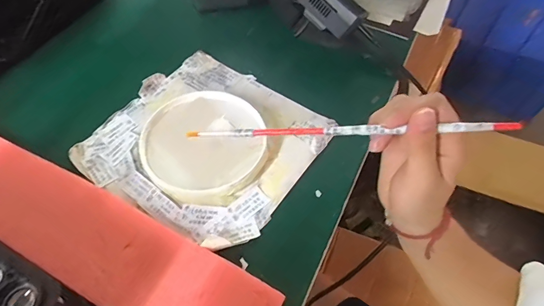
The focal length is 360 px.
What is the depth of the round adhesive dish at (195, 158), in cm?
35.6
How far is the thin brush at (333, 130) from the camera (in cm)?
28.0
